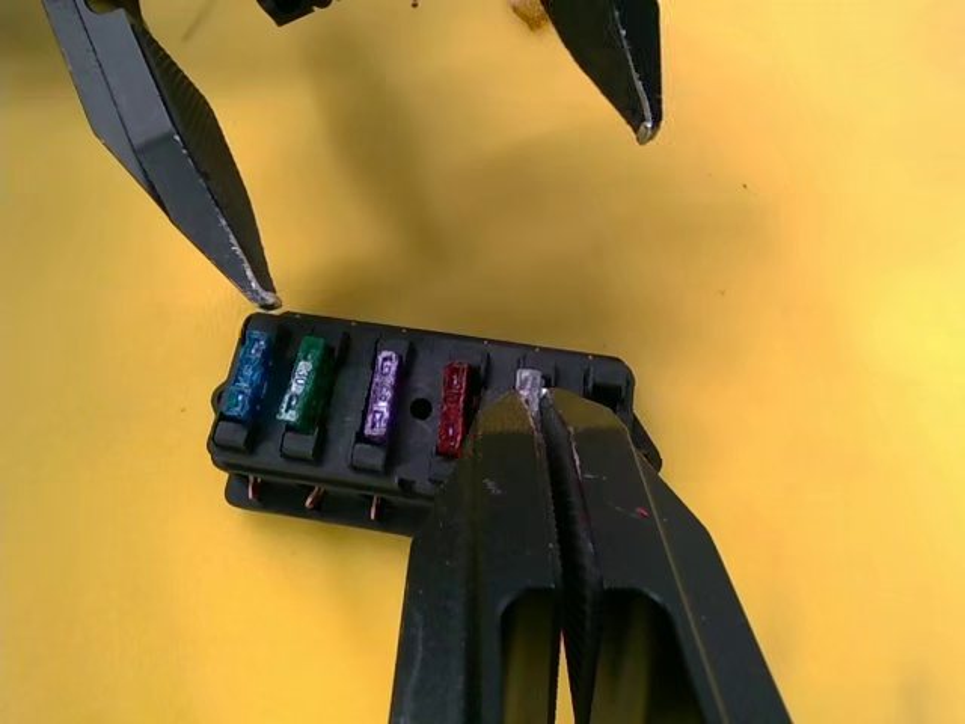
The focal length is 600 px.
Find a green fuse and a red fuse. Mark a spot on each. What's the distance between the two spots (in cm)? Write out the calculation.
Green fuse: at (309, 385), depth ≈ 13.0 cm
Red fuse: at (454, 415), depth ≈ 13.0 cm
Gap in the image plane ≈ 3.2 cm
Depth gap = 13.0 - 13.0 = 0.0 cm
Total distance = √(gap in the image plane² + depth gap²) = √(3.2² + 0.0²) = 3.2 cm
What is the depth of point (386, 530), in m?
0.139
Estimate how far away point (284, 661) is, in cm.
13.5
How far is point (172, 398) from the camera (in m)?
0.156
